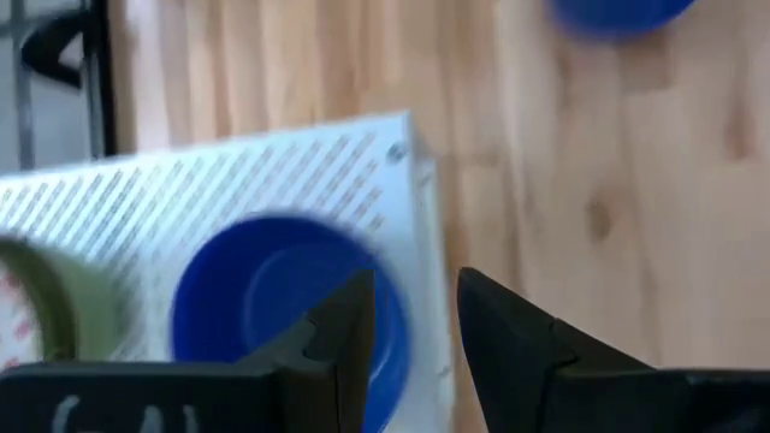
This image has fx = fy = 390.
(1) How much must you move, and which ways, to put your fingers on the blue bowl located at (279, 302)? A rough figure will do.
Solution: Head 3 inches left, 2 inches down and 4 inches forward.
